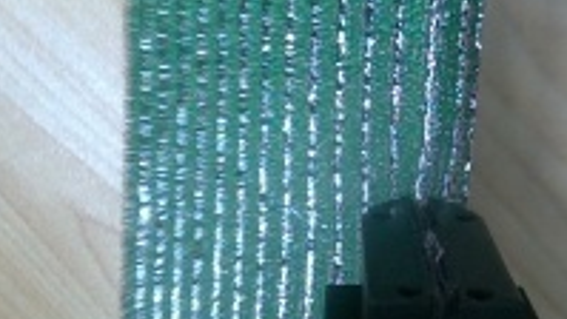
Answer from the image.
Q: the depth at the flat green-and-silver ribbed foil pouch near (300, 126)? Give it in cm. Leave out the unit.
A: 13.0
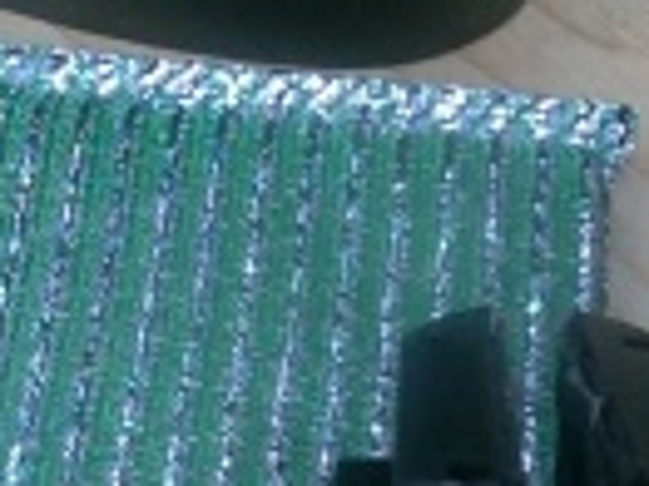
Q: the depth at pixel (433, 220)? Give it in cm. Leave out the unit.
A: 13.8
